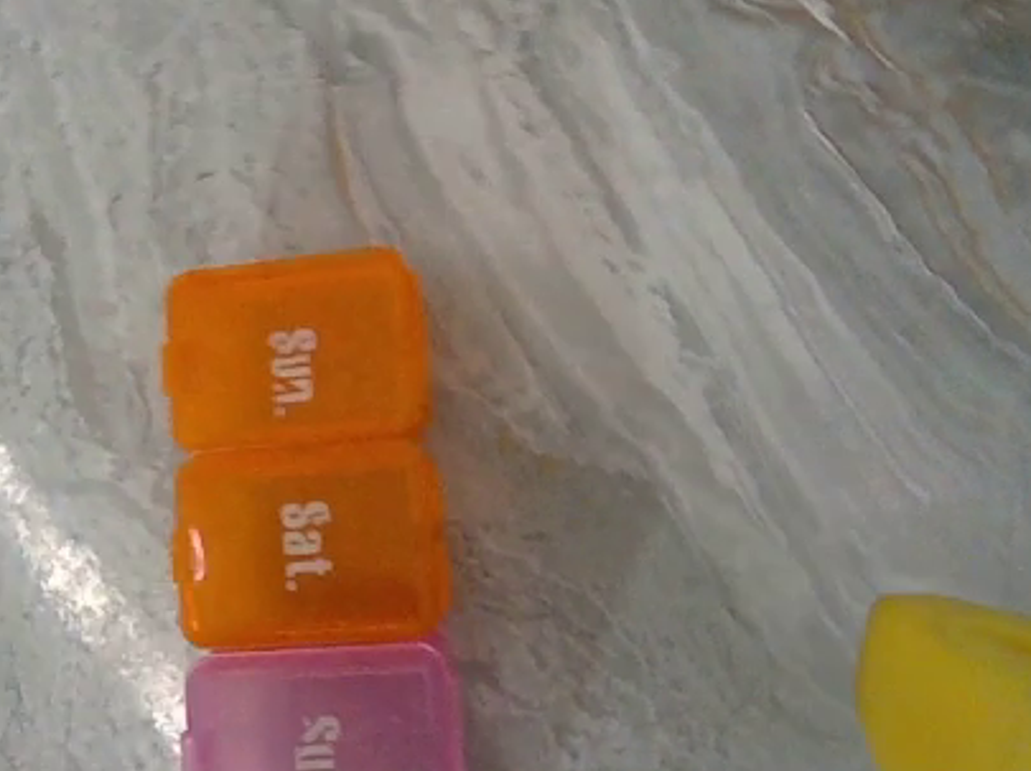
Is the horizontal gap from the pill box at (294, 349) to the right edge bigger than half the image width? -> yes
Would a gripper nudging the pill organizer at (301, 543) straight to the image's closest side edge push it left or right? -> left
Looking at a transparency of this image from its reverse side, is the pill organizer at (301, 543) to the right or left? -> right
